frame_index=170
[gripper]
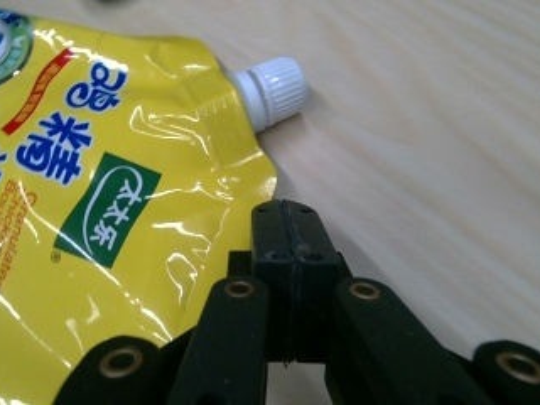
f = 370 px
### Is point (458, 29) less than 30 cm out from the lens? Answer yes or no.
Yes.

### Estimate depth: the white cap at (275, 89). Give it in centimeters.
12.4

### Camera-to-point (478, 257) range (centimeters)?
11.1

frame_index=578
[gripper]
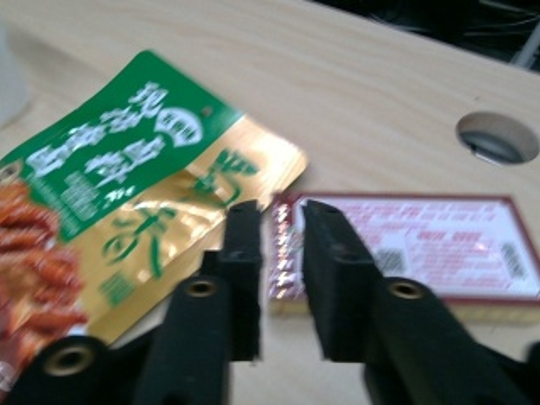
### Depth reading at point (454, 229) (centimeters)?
17.9

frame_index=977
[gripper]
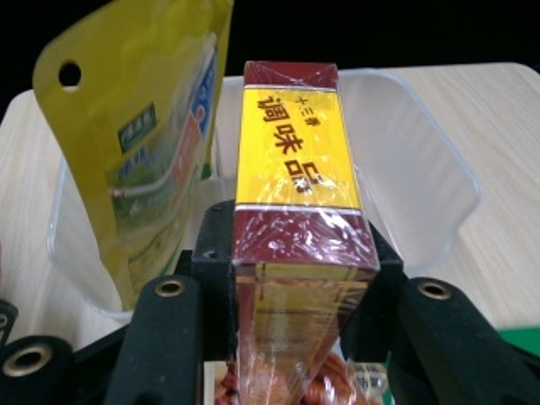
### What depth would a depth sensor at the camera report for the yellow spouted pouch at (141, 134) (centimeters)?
12.1

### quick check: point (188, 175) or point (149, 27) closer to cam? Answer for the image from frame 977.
point (149, 27)

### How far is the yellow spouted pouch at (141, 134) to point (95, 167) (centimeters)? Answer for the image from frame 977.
2.1

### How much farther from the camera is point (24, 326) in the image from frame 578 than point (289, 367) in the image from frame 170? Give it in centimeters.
7.2

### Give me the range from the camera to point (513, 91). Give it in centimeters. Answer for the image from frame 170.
13.1

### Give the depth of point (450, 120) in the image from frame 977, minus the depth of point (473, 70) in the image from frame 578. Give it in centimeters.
11.3

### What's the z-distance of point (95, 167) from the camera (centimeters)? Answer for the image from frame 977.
10.7

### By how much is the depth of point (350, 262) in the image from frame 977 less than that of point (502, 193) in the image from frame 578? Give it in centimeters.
15.6

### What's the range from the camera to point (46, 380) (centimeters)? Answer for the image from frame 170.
7.9

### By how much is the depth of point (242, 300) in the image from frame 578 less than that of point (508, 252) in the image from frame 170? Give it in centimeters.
3.6

